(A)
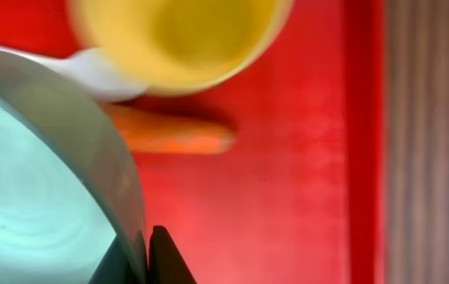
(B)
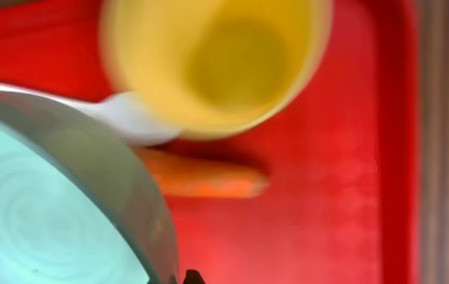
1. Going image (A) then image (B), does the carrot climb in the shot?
No
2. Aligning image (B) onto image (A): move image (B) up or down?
Up
